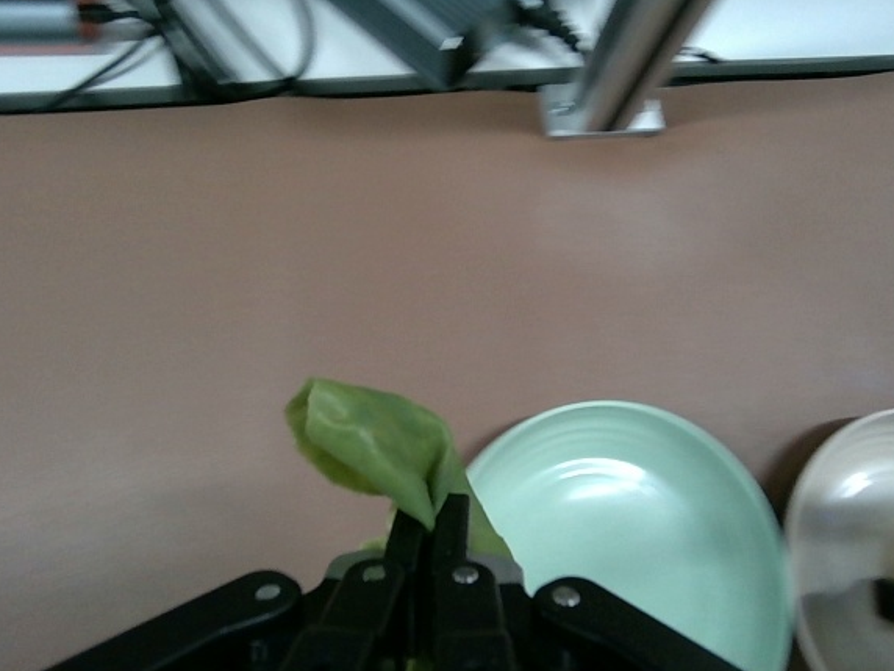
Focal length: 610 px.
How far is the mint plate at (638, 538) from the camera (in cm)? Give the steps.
Actual size ~ 18.3 cm
Opposite edges: (480, 457), (787, 575)
Apparent size = sqrt((787 - 480)**2 + (575 - 457)**2) = 329 px
Distance = focal length * actual size / apparent size = 610 * 18.3 / 329 = 33.9 cm
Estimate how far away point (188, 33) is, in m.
0.40
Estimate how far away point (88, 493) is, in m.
0.33
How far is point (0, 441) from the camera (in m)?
0.33
